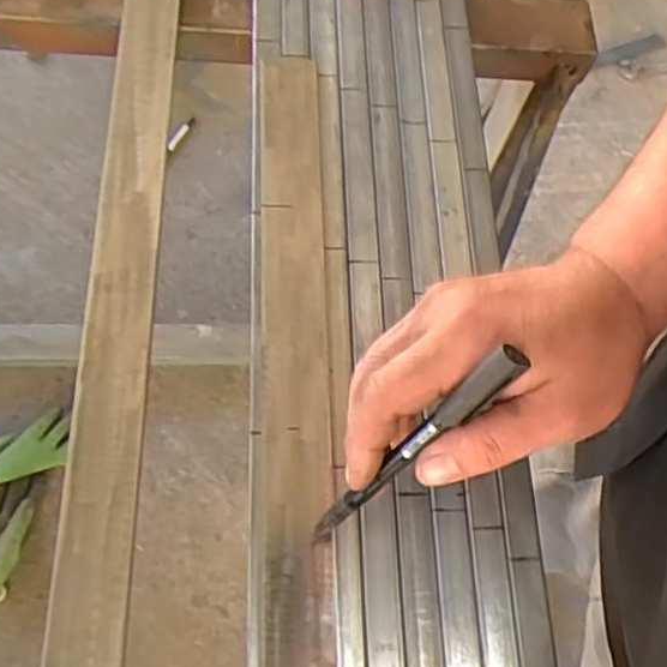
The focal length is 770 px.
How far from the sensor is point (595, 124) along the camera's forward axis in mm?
1579

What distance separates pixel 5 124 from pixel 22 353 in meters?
0.48

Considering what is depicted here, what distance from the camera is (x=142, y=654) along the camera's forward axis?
116.2cm

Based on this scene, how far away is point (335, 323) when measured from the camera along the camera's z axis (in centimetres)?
46.5

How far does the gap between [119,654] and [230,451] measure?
86.6 centimetres

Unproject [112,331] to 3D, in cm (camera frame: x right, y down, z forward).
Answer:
(-13.1, -0.2, 46.8)

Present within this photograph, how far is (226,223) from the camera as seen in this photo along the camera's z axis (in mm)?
1423

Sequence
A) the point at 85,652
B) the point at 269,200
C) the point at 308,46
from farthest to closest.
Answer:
the point at 308,46 > the point at 269,200 > the point at 85,652

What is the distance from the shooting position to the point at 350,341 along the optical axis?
1.526ft

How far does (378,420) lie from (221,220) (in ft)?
3.74

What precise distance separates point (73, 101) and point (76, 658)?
4.055ft

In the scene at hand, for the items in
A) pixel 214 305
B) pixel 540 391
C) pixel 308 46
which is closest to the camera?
pixel 540 391

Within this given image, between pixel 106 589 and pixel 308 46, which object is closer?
pixel 106 589

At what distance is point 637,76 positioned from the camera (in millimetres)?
1622

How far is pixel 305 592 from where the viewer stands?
1.338 ft

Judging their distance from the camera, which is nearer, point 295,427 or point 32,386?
point 295,427

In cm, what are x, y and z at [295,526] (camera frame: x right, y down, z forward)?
(-2.0, 10.2, 41.9)

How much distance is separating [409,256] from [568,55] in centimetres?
24.2

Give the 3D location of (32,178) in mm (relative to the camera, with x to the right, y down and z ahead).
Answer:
(-538, -280, 1406)

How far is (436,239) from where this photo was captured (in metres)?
0.49

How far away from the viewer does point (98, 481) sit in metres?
0.44

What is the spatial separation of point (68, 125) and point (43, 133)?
0.153ft

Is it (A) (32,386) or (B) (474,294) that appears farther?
(A) (32,386)
